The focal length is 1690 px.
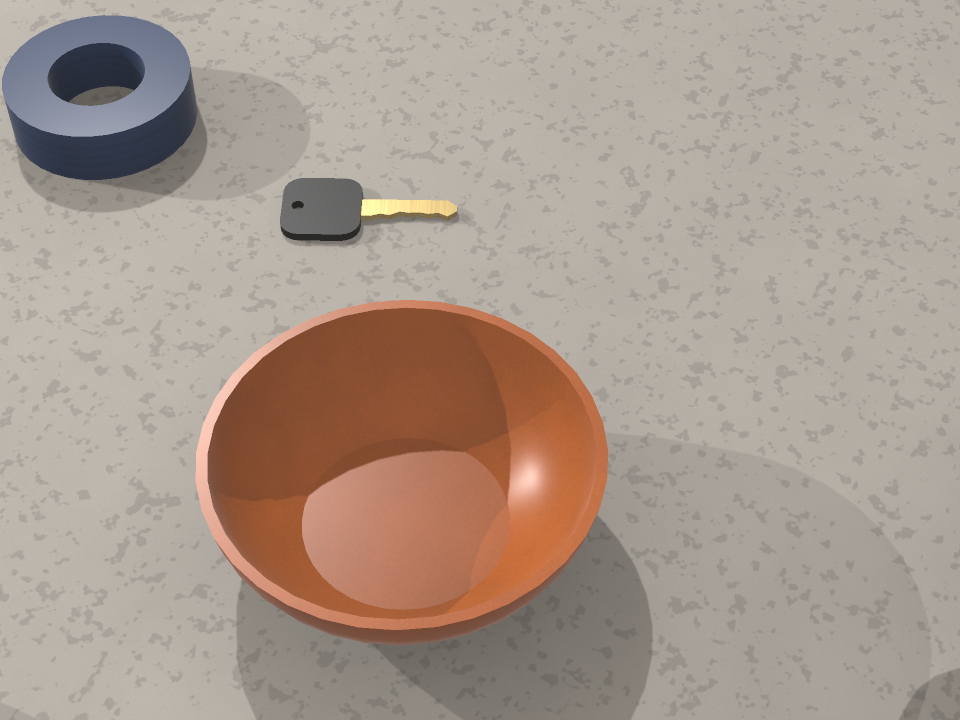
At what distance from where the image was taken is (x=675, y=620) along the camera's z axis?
1.464 ft

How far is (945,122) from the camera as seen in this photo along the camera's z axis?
0.574 metres

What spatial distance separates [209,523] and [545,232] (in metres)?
0.167

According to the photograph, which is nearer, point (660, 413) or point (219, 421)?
point (219, 421)

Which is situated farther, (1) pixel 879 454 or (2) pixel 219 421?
(1) pixel 879 454

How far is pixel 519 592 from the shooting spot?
1.347 ft

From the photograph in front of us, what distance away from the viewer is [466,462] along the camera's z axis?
0.475 m

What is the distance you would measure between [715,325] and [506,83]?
0.128m

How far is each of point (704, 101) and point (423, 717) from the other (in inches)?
9.94

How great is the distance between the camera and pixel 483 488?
18.46 inches

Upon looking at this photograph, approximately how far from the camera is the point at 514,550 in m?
0.453

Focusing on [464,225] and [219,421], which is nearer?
[219,421]

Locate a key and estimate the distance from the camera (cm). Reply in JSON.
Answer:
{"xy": [344, 209], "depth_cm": 54.2}

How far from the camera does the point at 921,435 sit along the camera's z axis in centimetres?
48.7

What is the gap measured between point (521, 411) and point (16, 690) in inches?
6.02

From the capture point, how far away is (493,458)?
47.4cm

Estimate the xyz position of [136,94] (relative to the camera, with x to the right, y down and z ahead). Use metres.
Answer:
(-0.112, -0.087, 0.553)

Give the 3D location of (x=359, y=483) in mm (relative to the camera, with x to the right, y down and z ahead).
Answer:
(-34, 34, 470)
